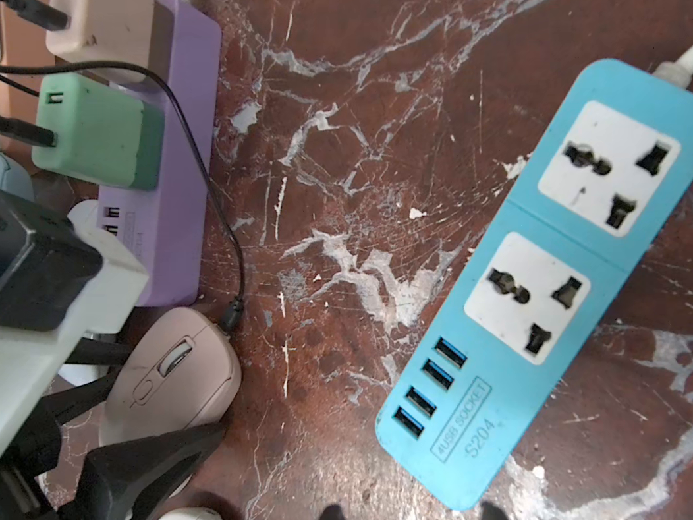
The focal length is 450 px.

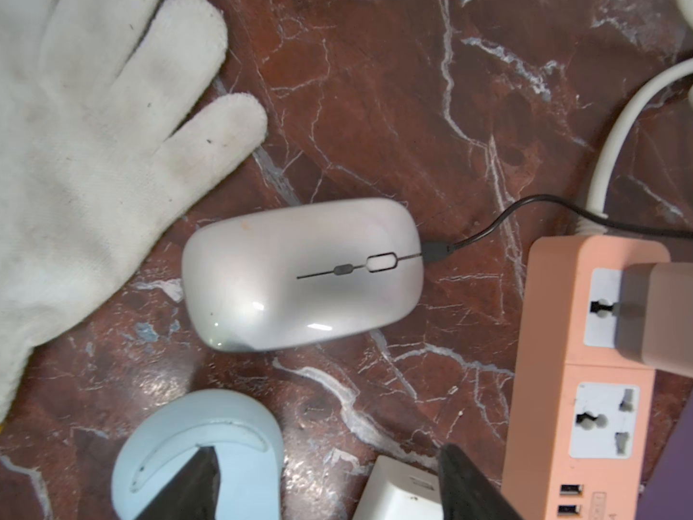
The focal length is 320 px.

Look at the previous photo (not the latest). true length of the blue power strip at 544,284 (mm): 159
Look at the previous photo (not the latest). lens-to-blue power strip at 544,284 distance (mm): 159
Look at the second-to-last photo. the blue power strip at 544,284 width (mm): 48
